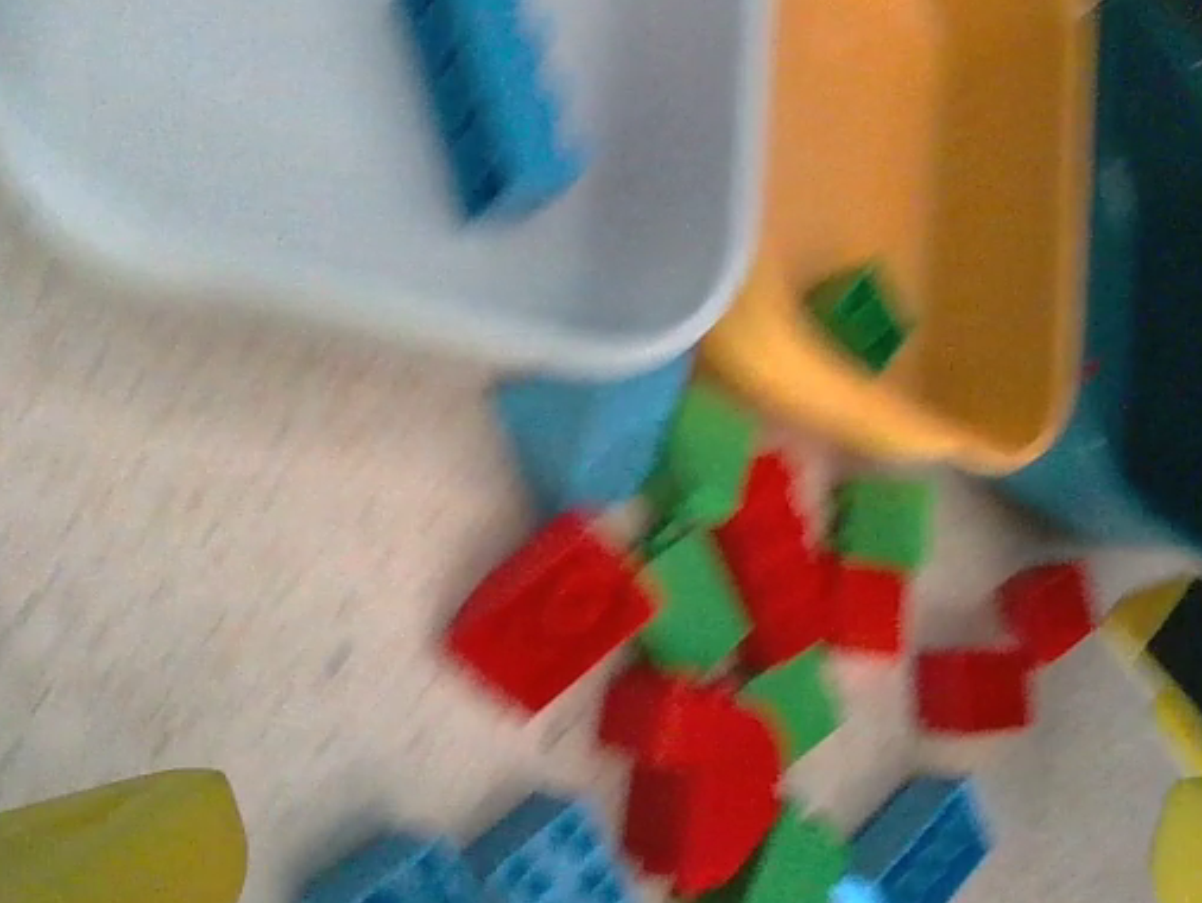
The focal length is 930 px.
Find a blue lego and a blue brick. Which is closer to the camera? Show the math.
Blue lego: at (922, 842), depth ≈ 32.2 cm
Blue brick: at (552, 875), depth ≈ 22.8 cm
Compare the depths: 22.8 < 32.2
Closer: blue brick
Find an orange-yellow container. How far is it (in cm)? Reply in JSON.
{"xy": [932, 98], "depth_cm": 39.8}
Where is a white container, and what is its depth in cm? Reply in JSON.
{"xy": [193, 91], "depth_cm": 21.1}
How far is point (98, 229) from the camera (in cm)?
14.4
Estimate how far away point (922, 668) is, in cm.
35.6
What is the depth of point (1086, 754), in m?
0.436
